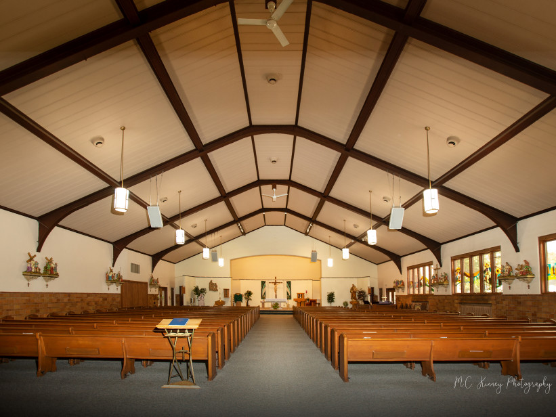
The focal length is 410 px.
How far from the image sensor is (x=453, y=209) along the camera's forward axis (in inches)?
485

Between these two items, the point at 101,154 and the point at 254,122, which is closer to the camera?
the point at 101,154

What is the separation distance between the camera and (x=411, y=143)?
923cm

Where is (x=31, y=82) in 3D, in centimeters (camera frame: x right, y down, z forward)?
(-361, -184, 596)

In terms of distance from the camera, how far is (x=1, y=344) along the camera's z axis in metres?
5.89

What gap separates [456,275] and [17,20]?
1480 centimetres

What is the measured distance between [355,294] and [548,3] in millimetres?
20954

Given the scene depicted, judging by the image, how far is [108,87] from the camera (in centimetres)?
703

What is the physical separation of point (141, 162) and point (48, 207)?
2872 millimetres

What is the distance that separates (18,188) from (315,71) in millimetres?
7041

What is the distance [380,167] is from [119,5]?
24.4 feet

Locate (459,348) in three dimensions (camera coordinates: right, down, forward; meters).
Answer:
(2.53, 1.95, 5.66)

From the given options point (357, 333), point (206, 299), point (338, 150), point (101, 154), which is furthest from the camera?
point (206, 299)

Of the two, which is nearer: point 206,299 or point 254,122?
point 254,122

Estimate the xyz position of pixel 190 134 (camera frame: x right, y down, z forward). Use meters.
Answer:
(-2.13, -1.81, 9.90)

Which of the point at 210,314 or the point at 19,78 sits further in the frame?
the point at 210,314

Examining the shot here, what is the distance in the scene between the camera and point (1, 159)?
25.3ft

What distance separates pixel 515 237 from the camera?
10.9m

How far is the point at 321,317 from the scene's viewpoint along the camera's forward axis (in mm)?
9782

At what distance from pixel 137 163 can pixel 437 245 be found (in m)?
11.8

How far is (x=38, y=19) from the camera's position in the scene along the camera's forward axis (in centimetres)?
514

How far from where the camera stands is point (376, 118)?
28.9ft

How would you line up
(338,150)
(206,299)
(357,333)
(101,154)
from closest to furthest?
(357,333)
(101,154)
(338,150)
(206,299)
